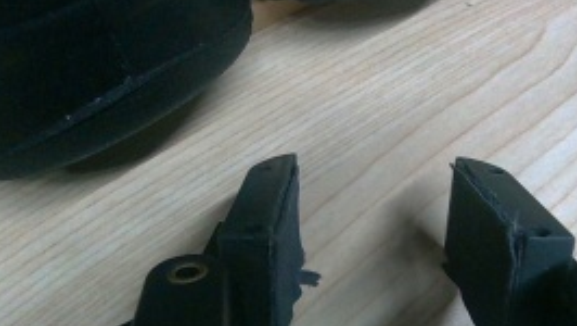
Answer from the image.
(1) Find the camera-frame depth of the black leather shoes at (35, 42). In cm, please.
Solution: 8.0
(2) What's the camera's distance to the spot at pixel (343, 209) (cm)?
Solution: 11.2
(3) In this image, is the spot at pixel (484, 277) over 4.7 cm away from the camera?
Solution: Yes
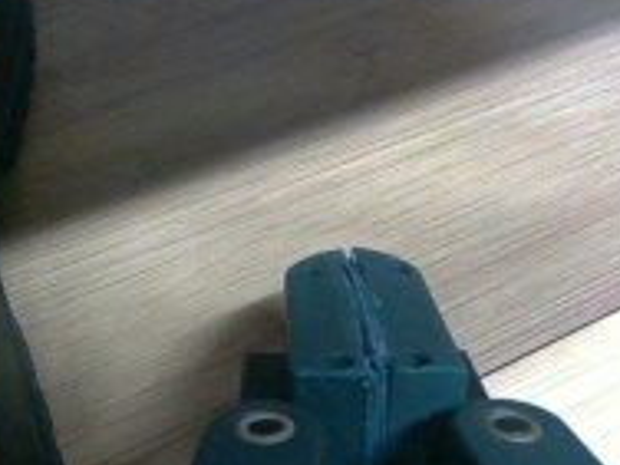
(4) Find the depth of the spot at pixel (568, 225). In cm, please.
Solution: 12.9
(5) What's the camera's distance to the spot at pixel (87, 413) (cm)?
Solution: 10.5
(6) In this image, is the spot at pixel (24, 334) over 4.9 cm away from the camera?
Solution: Yes
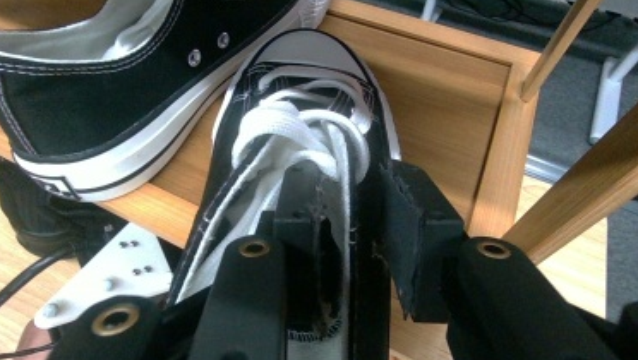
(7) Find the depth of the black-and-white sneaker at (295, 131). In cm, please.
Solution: 11.3
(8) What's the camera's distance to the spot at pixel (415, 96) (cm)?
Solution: 23.8
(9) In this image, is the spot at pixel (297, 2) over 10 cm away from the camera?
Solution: Yes
